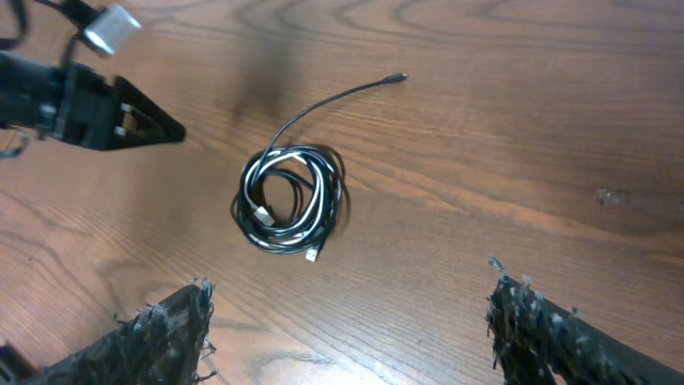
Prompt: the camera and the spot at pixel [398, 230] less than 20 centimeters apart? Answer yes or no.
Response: No.

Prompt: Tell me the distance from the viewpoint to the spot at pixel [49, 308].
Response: 53.6 centimeters.

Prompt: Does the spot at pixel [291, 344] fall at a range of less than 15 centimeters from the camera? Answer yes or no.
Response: No.

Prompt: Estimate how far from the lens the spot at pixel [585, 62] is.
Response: 34.3 centimeters.

